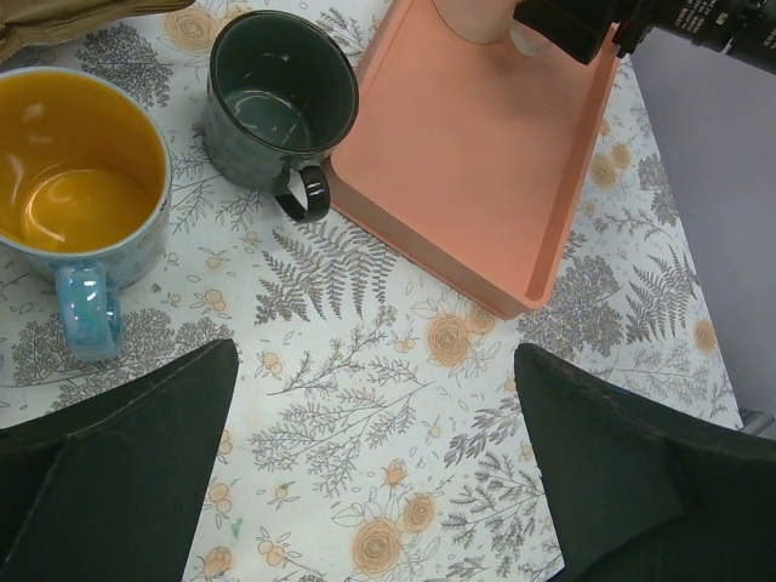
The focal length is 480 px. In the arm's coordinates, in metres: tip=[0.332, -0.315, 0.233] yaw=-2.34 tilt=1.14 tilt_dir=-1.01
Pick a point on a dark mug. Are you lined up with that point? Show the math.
Dark mug: at (281, 106)
Going straight down, the gripper lands at: (239, 372)
Gap right in the picture: about 0.014 m
Gap up in the picture: about 0.200 m
Picture right, in the arm's axes = (cos(yaw), sin(yaw)) = (cos(-2.34), sin(-2.34)) = (-0.696, -0.718)
Picture up, in the arm's axes = (-sin(yaw), cos(yaw)) = (0.718, -0.696)
Move = gap right * picture right + gap up * picture up = 0.014 * (-0.696, -0.718) + 0.200 * (0.718, -0.696) = (0.134, -0.149) m
Target = tip + move = (0.332, -0.315) + (0.134, -0.149) = (0.466, -0.464) m
Length of the move = sqrt(0.134^2 + (-0.149)^2) = 0.200 m
Lined up (within 0.02 m)? 0.200 >= 0.02, so no
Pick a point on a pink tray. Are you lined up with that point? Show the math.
Pink tray: at (462, 163)
Going straight down, the gripper lands at: (239, 372)
Gap right in the picture: about 0.176 m
Gap up in the picture: about 0.187 m
Picture right, in the arm's axes = (cos(yaw), sin(yaw)) = (cos(-2.34), sin(-2.34)) = (-0.696, -0.718)
Picture up, in the arm's axes = (-sin(yaw), cos(yaw)) = (0.718, -0.696)
Move = gap right * picture right + gap up * picture up = 0.176 * (-0.696, -0.718) + 0.187 * (0.718, -0.696) = (0.012, -0.257) m
Target = tip + move = (0.332, -0.315) + (0.012, -0.257) = (0.344, -0.572) m
Length of the move = sqrt(0.012^2 + (-0.257)^2) = 0.257 m
Lined up (within 0.02 m)? 0.257 >= 0.02, so no
